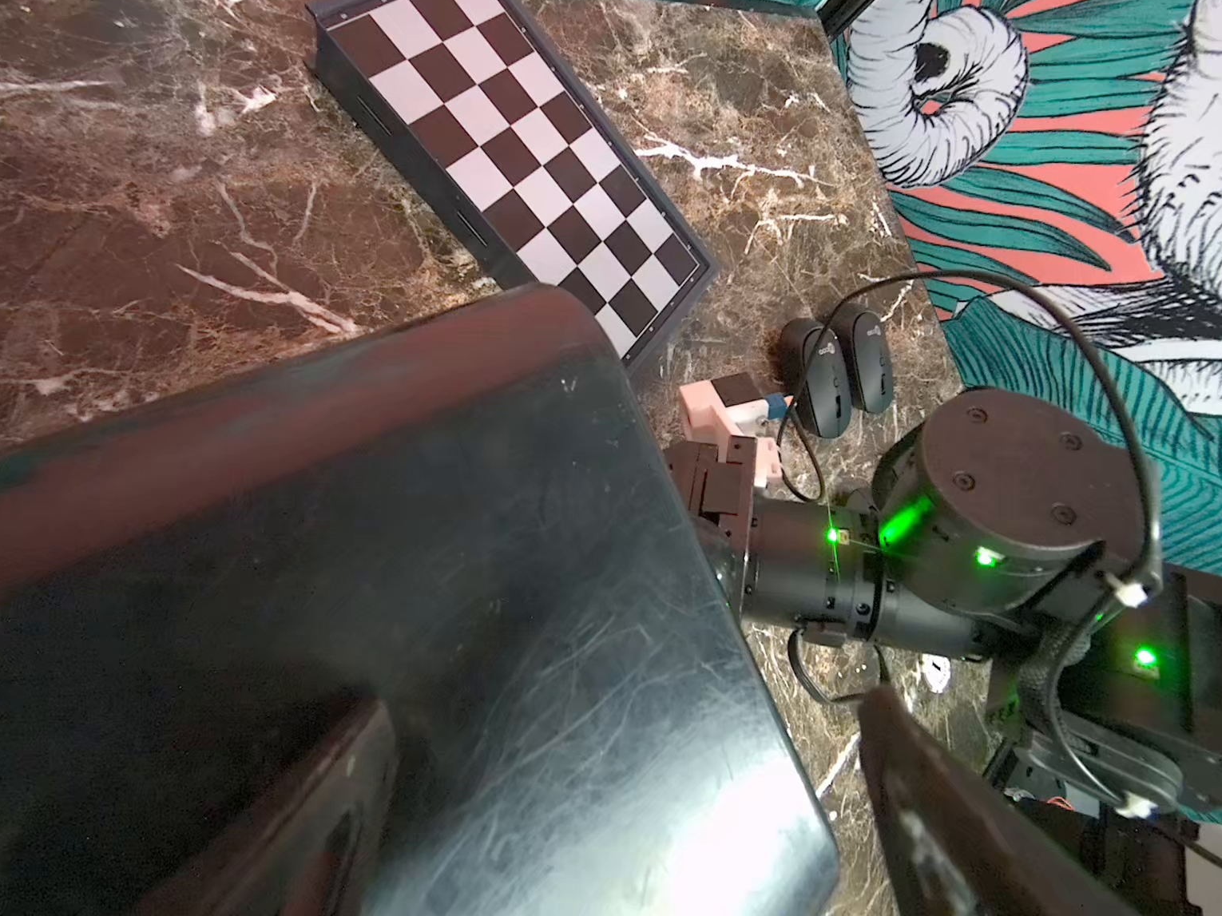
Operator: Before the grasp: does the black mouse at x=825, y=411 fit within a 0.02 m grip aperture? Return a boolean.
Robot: false
